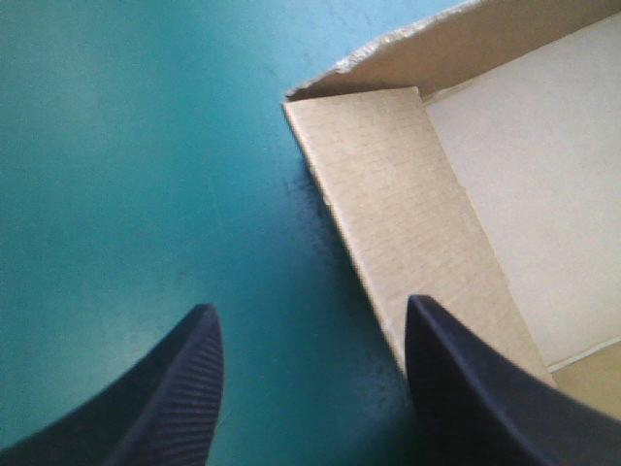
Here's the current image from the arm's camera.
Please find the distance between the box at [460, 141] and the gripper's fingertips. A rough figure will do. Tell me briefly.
roughly 223 millimetres
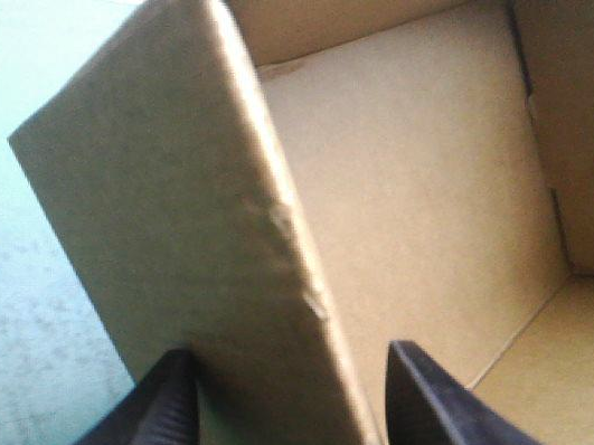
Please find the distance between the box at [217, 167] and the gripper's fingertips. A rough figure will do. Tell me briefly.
roughly 54 millimetres
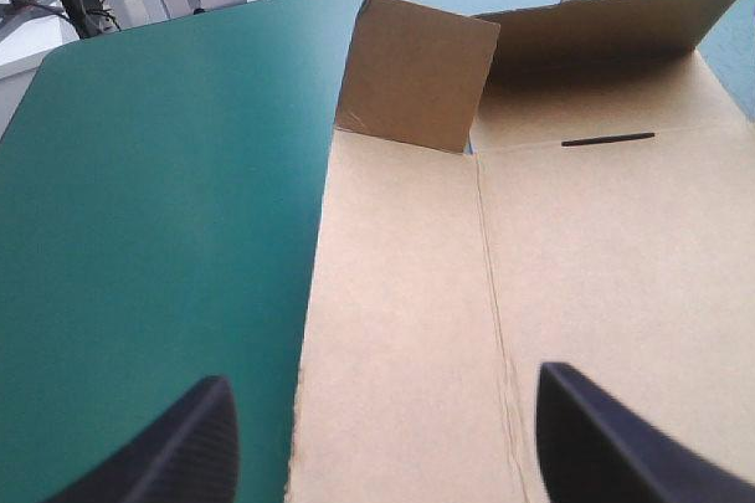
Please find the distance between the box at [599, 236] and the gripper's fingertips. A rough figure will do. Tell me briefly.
roughly 276 millimetres
